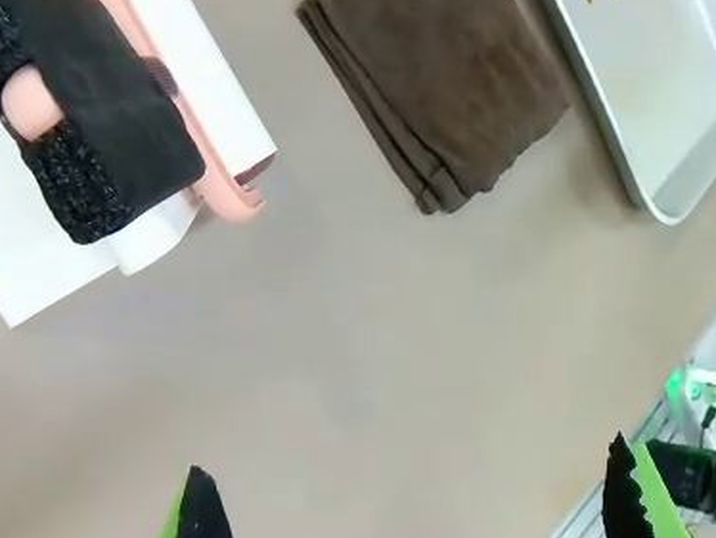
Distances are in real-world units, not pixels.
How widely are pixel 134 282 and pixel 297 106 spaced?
0.138 metres

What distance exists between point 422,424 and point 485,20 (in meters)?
0.284

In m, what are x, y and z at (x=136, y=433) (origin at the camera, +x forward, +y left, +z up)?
(0.331, 0.112, -0.082)

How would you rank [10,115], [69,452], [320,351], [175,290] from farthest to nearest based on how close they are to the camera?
[320,351] → [175,290] → [69,452] → [10,115]

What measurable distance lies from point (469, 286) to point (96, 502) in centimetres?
27.2

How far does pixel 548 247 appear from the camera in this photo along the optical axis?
1.653 feet

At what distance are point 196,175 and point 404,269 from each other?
21.5 centimetres

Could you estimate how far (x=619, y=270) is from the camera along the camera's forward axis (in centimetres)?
55.5

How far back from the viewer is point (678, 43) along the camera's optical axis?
25.24 inches

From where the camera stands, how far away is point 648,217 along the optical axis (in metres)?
0.586

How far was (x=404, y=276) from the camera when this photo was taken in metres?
0.429

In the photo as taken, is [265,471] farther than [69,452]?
Yes

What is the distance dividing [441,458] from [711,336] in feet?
1.869

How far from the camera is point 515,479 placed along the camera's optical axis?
47.9 cm

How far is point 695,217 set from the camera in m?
0.636

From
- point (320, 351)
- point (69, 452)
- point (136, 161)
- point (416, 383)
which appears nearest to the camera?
point (136, 161)

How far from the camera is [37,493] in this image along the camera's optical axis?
11.81 inches

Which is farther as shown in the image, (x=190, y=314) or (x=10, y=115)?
(x=190, y=314)

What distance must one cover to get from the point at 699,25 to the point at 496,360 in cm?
48.4

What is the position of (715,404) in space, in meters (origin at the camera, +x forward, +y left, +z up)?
(0.841, -0.484, -0.182)

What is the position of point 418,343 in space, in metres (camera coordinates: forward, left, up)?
(0.432, -0.038, -0.047)

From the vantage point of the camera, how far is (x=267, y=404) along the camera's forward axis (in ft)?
1.221
